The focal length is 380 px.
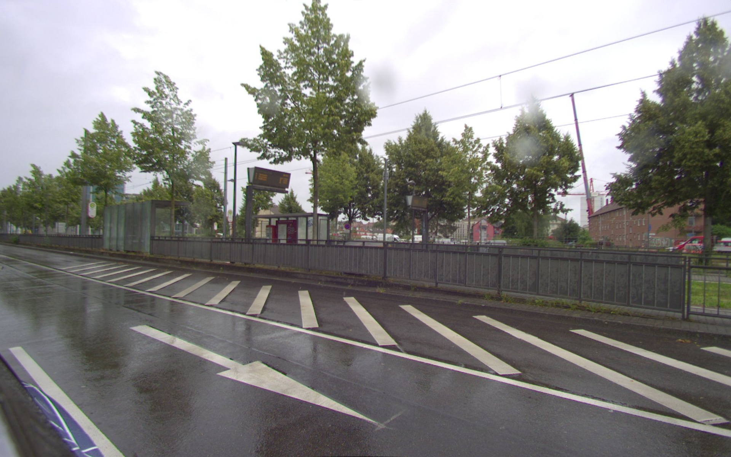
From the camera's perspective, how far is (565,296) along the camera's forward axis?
6.78m

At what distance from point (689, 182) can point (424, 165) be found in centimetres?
1757

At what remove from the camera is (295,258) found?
11.6 meters

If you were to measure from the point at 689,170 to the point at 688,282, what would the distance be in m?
25.0

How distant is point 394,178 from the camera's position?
117ft

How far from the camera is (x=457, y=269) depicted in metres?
8.16

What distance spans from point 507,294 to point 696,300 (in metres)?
2.80

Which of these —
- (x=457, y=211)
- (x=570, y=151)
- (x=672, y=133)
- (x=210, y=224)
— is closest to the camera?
(x=672, y=133)

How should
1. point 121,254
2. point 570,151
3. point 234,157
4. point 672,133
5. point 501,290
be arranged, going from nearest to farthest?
point 501,290
point 234,157
point 121,254
point 672,133
point 570,151

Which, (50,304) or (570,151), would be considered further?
(570,151)

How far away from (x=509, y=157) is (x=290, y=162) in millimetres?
20870

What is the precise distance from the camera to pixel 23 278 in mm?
13307

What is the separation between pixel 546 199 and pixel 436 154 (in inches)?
377

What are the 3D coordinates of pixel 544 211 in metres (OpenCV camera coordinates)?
(15.11, -1.20, 31.08)

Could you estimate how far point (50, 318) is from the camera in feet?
22.4

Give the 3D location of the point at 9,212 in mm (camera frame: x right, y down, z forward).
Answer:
(-46953, -1904, 50962)

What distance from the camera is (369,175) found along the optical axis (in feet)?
133

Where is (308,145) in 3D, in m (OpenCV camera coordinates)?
(-1.44, -2.24, 10.68)

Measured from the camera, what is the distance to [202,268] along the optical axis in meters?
14.9

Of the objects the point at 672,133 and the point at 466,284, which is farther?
the point at 672,133

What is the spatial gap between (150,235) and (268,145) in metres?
9.99

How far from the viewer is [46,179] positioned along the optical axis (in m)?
38.1

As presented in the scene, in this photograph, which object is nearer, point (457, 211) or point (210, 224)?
point (457, 211)
